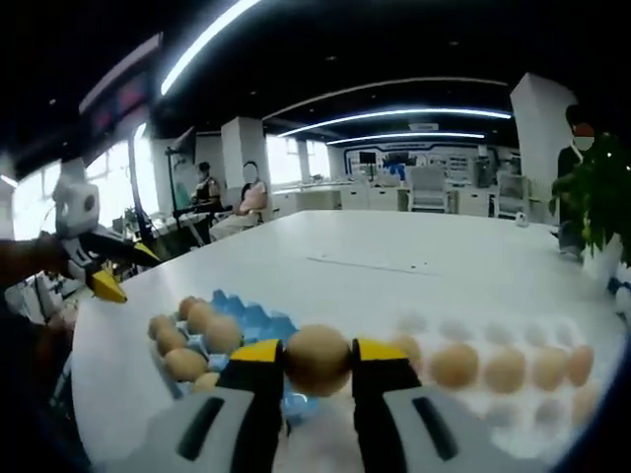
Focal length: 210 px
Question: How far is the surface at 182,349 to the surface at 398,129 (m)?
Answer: 6.49 m

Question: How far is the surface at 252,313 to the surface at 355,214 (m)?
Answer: 0.77 m

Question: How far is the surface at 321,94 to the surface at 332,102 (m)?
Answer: 0.52 m

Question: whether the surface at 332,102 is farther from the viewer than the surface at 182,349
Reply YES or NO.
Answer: YES

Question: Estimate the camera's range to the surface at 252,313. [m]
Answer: 0.24 m

